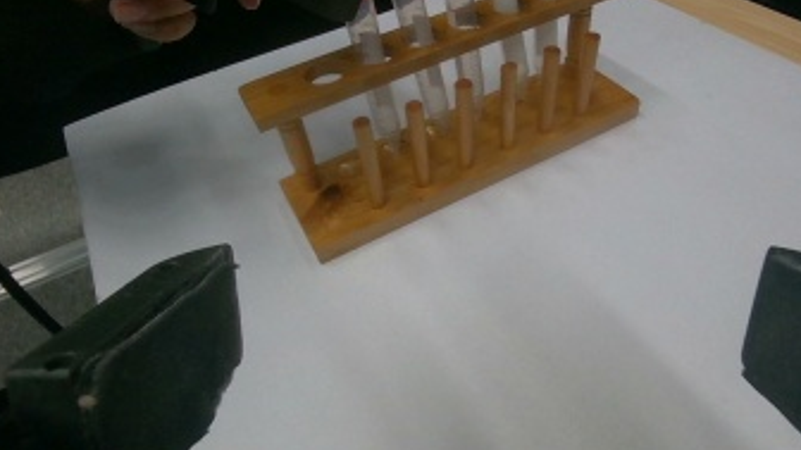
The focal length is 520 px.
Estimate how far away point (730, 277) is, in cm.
27.1
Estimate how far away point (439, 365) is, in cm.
25.2
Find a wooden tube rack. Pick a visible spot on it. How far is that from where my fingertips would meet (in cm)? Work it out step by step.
Where the fingertips would meet: pixel (478, 265), depth ≈ 11.2 cm
Wooden tube rack: pixel (358, 194), depth ≈ 31.5 cm
Forward = object depth - fingertip depth = 31.5 - 11.2 = 20.3 cm
Right of the fingertips ≈ -5.7 cm
Down from the fingertips ≈ -3.1 cm
Distance = √(forward² + right² + down²) = √(20.3² + (-5.7)² + (-3.1)²) = 21.3 cm
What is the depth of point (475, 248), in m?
0.298
